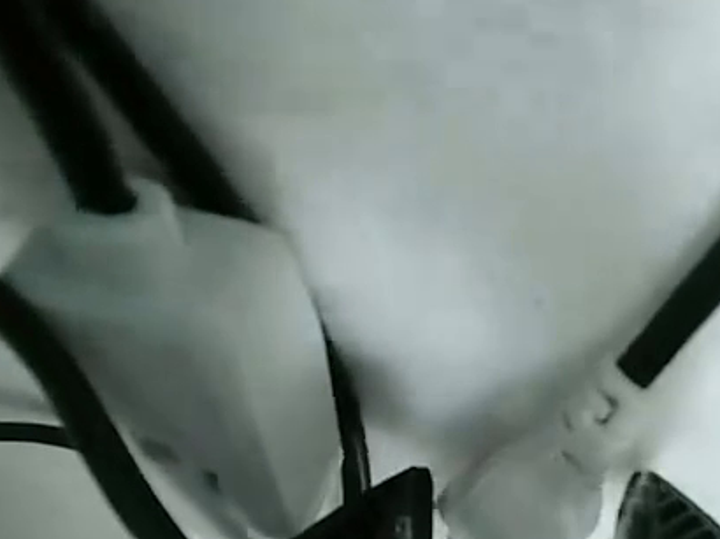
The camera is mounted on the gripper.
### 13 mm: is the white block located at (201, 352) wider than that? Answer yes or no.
Yes

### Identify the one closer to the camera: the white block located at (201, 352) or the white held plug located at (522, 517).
The white block

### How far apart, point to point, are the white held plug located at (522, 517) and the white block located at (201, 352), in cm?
Approximately 5.4 cm

